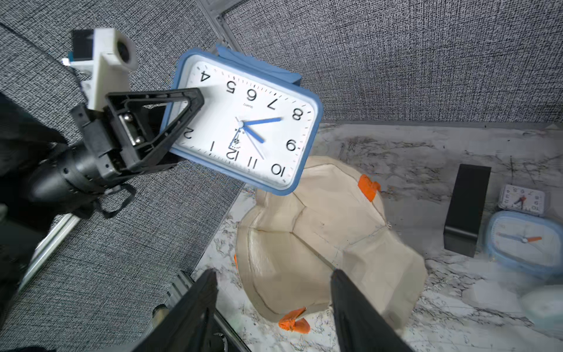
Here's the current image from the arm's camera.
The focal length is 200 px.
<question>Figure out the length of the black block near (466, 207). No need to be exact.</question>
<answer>approximately 0.16 metres</answer>
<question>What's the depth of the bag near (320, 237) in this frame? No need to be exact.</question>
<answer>approximately 0.51 metres</answer>
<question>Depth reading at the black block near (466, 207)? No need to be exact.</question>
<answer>approximately 0.35 metres</answer>
